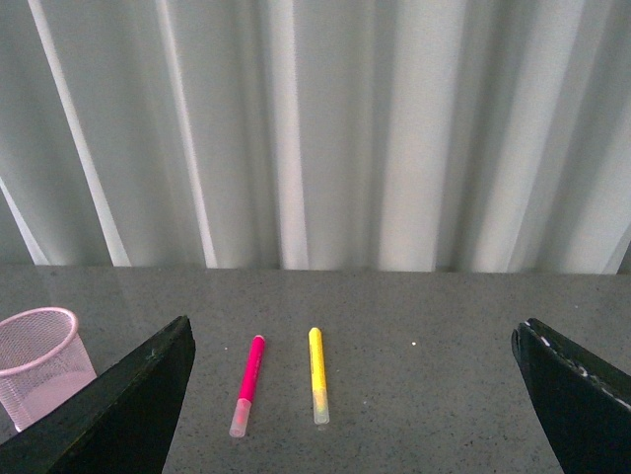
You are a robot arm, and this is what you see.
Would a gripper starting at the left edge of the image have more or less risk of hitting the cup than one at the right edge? more
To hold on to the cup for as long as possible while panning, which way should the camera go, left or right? left
